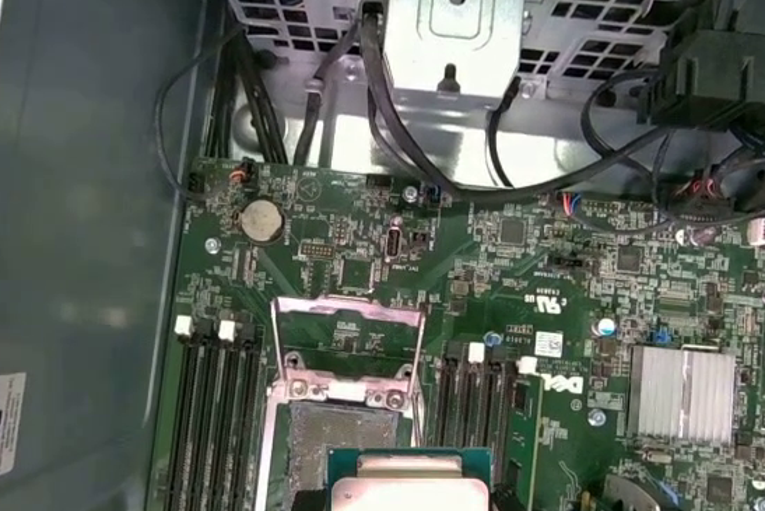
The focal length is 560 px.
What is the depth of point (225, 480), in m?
0.265
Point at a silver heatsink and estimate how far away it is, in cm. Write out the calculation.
Location: (681, 388)
Endpoints: (631, 391), (732, 398)
Span in the image = √((732 − 631)² + (398 − 391)²) = 101 px
Physical span ≈ 4.6 cm
Depth = focal length × physical span / span in the image = 560 × 4.6 / 101 = 25.5 cm
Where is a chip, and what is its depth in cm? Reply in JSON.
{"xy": [628, 262], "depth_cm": 27.1}
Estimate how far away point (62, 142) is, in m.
0.165
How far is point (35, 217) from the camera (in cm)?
15.6
